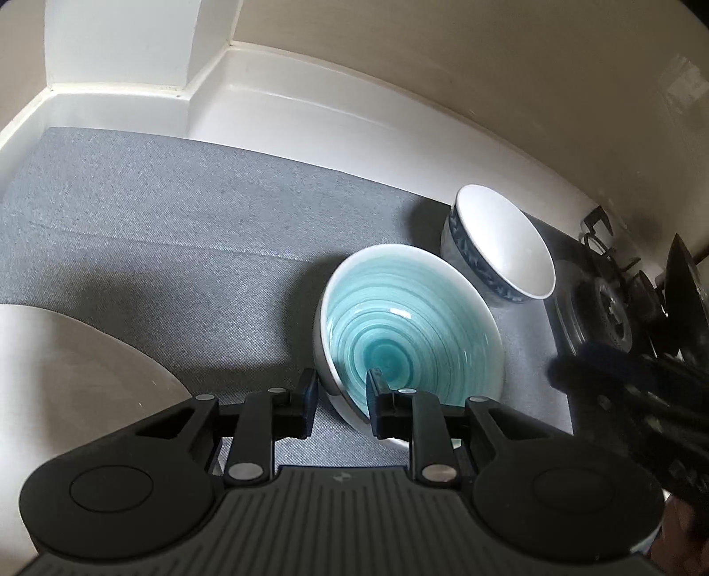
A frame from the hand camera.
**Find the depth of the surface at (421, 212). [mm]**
309 mm.

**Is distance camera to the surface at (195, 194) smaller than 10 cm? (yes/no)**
No.

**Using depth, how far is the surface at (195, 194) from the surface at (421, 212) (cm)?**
20.6 cm.

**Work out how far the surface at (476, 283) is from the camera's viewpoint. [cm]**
24.1 cm.

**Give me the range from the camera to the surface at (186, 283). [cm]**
19.0 cm.

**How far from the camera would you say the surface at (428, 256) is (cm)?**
19.9 cm.

